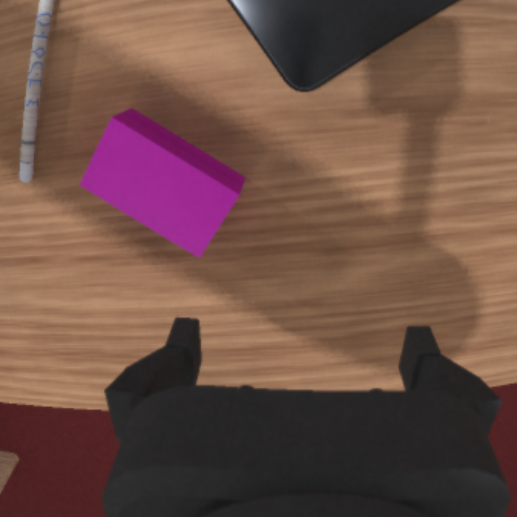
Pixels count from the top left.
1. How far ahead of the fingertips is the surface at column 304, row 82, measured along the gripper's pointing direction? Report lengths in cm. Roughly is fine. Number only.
6
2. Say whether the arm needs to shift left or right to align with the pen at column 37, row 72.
left
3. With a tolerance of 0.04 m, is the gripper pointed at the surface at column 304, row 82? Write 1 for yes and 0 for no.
0
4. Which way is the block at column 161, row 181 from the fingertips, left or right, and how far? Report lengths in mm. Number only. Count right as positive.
-60
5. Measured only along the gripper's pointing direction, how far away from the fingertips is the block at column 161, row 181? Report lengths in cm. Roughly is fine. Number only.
5
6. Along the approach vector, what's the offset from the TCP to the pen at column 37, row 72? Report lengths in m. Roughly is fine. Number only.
0.07
